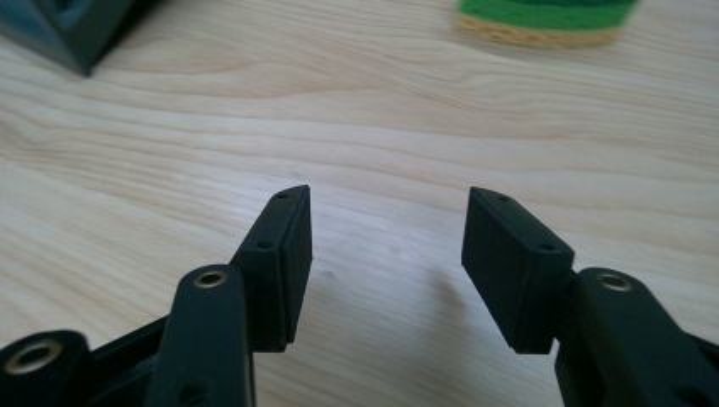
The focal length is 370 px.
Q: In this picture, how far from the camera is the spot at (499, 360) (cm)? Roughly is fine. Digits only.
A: 11
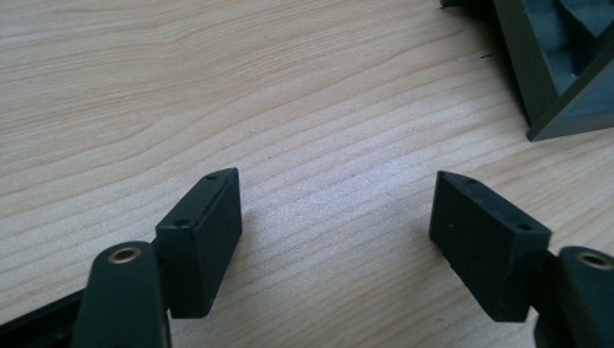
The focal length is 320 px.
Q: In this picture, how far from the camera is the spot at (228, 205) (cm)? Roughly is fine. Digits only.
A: 8
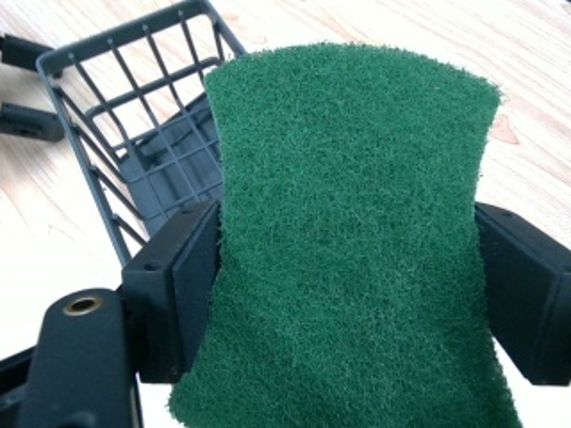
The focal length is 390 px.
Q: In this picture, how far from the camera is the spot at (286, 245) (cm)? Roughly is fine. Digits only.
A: 8
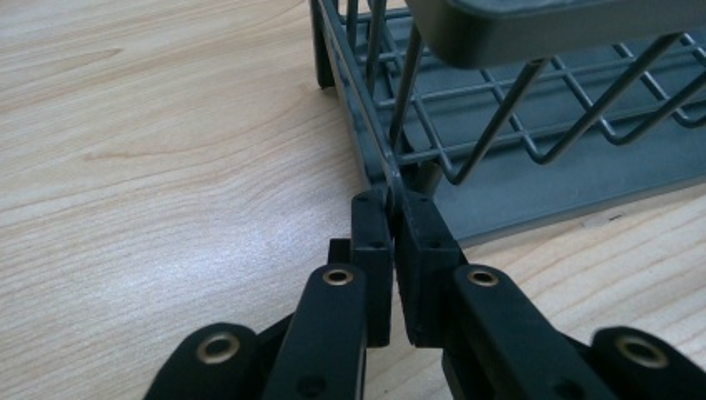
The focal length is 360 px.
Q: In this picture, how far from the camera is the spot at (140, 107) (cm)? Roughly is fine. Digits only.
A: 16
